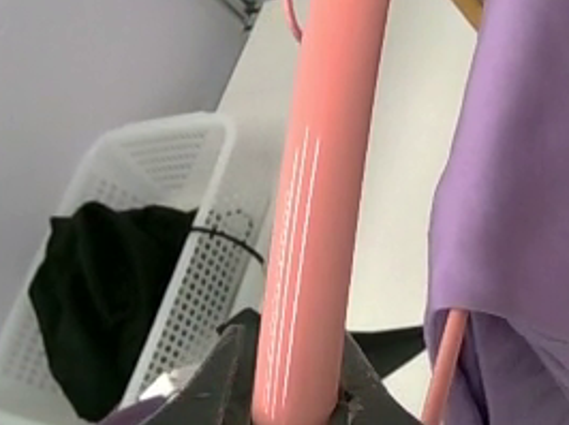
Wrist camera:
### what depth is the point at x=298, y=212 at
4.0 inches

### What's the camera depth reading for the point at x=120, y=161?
38.9 inches

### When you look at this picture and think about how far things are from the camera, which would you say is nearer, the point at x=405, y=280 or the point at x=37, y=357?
the point at x=405, y=280

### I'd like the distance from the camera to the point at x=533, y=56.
9.1 inches

